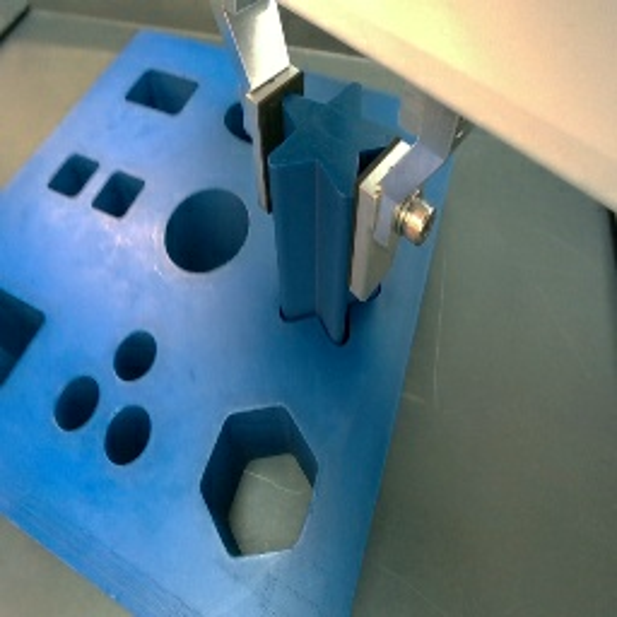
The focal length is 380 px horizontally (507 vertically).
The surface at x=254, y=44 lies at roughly 13 cm from the camera.
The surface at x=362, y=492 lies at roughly 14 cm from the camera.
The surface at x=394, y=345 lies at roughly 15 cm from the camera.
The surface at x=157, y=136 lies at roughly 22 cm from the camera.
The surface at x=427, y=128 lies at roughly 10 cm from the camera.
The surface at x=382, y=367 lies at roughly 15 cm from the camera.
